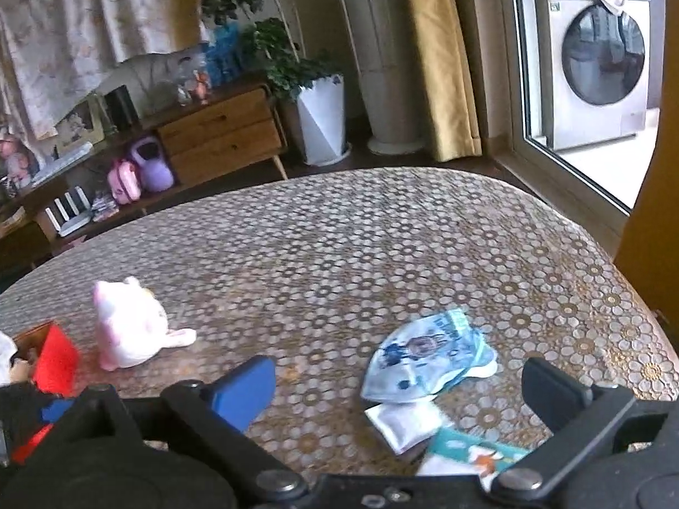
Cutting a strip off one side of this photo to lose the blue face mask but keep the plush toy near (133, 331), which side should I cut, left or right?
Answer: Right
If this photo were cropped to just its left half, would most of the plush toy survive the crop?
Answer: Yes
